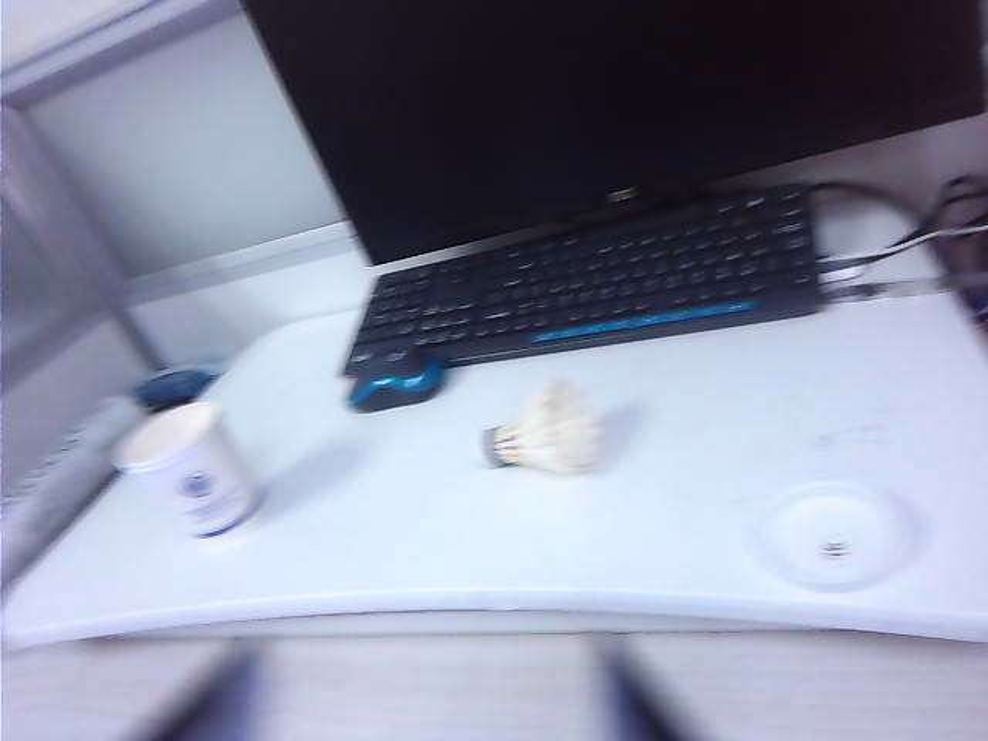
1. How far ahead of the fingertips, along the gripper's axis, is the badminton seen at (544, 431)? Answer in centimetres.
30.1 cm.
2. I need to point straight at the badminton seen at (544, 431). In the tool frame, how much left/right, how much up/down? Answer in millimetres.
Right: 29 mm, down: 188 mm.
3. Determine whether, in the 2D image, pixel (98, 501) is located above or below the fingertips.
Above.
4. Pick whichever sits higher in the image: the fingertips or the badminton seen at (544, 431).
The badminton seen at (544, 431).
